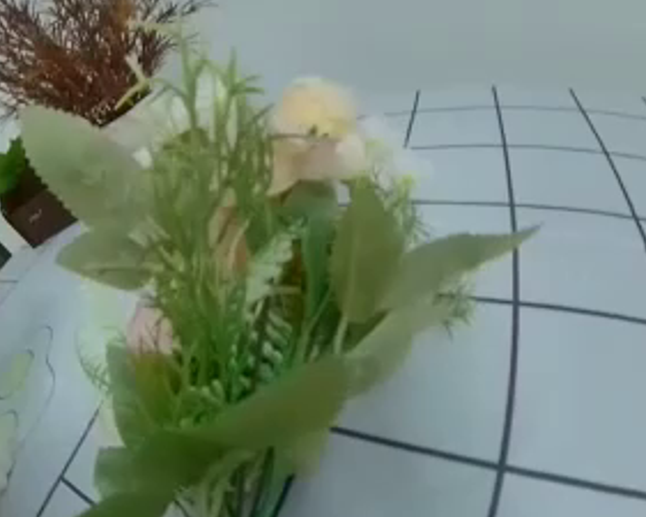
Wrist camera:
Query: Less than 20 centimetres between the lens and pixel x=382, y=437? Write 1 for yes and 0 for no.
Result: 1
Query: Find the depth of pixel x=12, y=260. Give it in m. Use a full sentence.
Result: The distance from the camera to pixel x=12, y=260 is 0.384 metres.
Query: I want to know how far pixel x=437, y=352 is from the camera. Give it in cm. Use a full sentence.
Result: Measured from the camera, pixel x=437, y=352 is 13.3 centimetres away.
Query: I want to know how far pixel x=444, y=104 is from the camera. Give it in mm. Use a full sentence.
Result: Looking through the camera, pixel x=444, y=104 is about 301 millimetres away.
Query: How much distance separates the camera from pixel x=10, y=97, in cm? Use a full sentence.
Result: In camera coordinates, pixel x=10, y=97 has a depth of 27.1 centimetres.
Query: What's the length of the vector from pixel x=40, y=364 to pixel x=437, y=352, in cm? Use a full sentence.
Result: The segment joining pixel x=40, y=364 and pixel x=437, y=352 has a length of 26.0 centimetres.
